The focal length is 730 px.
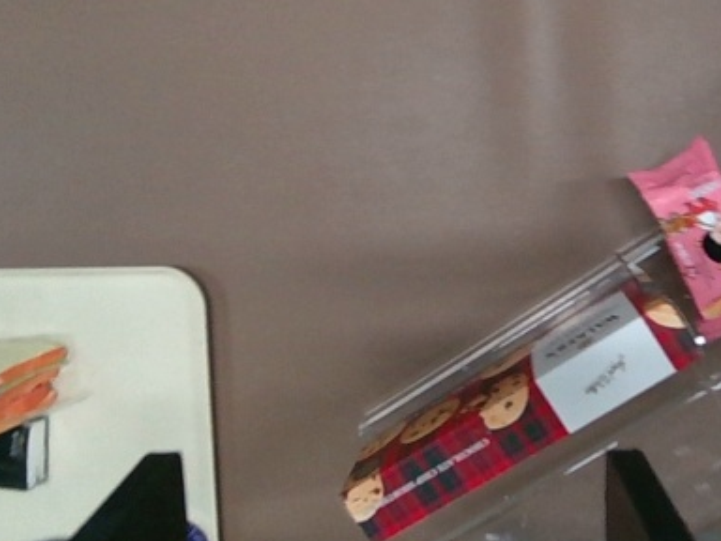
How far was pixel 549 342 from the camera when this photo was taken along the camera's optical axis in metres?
0.467

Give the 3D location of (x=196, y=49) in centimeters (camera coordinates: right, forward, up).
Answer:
(-12.7, 56.9, 17.3)

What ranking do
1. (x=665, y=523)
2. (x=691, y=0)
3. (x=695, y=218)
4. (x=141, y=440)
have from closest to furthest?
(x=665, y=523), (x=695, y=218), (x=691, y=0), (x=141, y=440)

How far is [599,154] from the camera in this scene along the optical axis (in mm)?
510

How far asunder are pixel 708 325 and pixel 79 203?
48.6 centimetres

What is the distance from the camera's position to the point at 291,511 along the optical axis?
0.602 m

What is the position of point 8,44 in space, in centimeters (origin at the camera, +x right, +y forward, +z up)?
(-28.3, 60.5, 18.4)

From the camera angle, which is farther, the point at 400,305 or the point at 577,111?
the point at 400,305

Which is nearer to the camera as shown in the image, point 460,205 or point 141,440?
point 460,205

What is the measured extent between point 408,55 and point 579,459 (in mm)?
329

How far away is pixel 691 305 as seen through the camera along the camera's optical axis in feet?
1.581

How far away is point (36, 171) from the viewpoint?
0.614m

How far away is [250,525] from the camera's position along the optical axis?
2.007 ft

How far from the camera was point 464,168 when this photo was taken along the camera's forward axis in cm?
53.4

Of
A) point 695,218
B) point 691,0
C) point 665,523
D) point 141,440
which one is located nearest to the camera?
point 665,523

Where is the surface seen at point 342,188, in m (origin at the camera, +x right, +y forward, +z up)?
(-0.013, 0.558, 0.063)

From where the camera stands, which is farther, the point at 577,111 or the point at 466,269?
the point at 466,269

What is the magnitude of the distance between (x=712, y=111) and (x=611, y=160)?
0.080m

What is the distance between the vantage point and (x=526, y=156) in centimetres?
52.2

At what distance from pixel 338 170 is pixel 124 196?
0.177 meters

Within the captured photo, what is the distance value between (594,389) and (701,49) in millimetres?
259

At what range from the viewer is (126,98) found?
1.928 ft

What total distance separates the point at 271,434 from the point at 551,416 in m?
0.251
